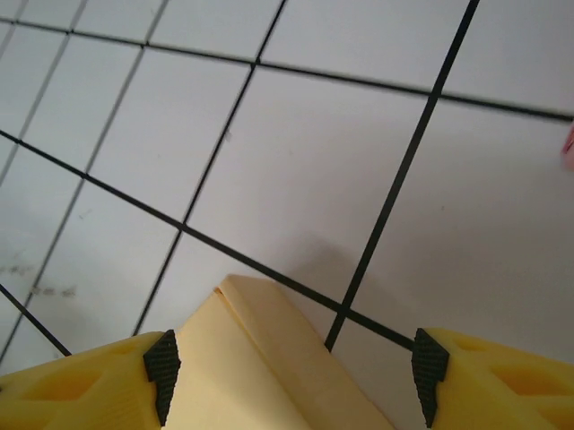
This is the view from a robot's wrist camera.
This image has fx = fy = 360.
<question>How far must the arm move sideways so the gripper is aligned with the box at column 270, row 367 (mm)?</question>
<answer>Left 7mm.</answer>
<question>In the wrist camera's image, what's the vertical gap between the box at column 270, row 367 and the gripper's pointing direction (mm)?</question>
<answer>Down 20mm.</answer>
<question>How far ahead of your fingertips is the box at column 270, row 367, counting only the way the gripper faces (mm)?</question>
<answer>11mm.</answer>
